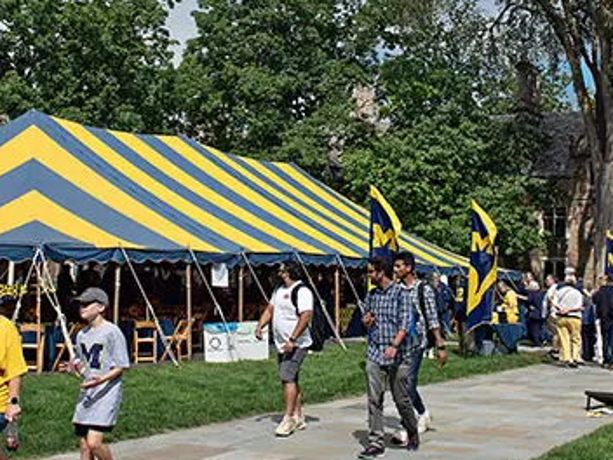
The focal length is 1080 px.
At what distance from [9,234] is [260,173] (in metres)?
9.27

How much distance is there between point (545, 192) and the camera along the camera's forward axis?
120 feet

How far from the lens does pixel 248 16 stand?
1331 inches

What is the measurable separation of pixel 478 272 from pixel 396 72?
17248 mm

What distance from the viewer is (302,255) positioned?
18.1 meters

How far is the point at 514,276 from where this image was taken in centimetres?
2590

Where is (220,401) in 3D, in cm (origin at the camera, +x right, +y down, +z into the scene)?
(-92, 182, 1185)

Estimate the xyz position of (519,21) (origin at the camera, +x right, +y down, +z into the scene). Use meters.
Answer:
(6.46, -6.28, 32.13)

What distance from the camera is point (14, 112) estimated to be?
29089 mm

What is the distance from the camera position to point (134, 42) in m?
30.4

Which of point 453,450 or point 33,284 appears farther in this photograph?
point 33,284

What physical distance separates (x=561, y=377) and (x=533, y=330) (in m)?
5.68

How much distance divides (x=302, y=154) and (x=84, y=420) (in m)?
25.3

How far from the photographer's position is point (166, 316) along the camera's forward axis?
17658 millimetres

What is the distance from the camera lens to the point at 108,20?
29694 millimetres

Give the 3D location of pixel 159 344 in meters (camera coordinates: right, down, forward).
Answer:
(-2.28, 1.75, 17.05)

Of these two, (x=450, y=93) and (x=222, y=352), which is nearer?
(x=222, y=352)

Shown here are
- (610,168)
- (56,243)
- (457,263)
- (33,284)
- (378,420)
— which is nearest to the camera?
(378,420)

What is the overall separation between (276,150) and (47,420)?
22.6m

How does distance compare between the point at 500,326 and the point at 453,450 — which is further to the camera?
the point at 500,326

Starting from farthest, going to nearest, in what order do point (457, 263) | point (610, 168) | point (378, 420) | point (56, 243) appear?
point (610, 168) → point (457, 263) → point (56, 243) → point (378, 420)

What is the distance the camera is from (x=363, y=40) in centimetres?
3422

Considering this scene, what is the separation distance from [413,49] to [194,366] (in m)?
20.1
